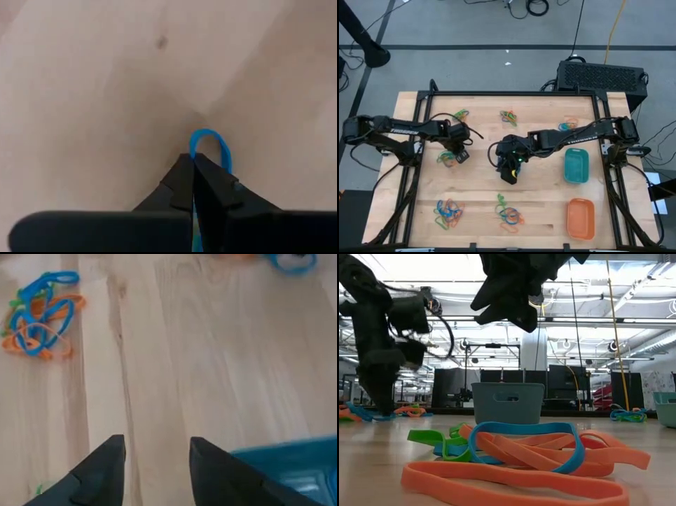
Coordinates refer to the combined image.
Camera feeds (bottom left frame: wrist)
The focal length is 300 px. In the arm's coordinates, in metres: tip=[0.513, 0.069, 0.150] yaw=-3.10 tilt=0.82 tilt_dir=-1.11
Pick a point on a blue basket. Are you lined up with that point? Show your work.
Blue basket: pixel (334, 473)
Where the gripper would land if lowered straight down: (220, 482)
Error right in the picture: about 0.079 m
Error up in the picture: about 0.002 m
Picture right, in the arm's axes = (cos(yaw), sin(yaw)) = (cos(-3.10), sin(-3.10)) = (-0.999, -0.042)
Picture up, in the arm's axes = (-sin(yaw), cos(yaw)) = (0.042, -0.999)
Move = error right * picture right + error up * picture up = 0.079 * (-0.999, -0.042) + 0.002 * (0.042, -0.999) = (-0.079, -0.005) m
Goal = tip + move = (0.513, 0.069) + (-0.079, -0.005) = (0.434, 0.064) m
Length of the move = sqrt((-0.079)^2 + (-0.005)^2) = 0.079 m
Lined up (within 0.02 m)? 0.079 >= 0.02, so no
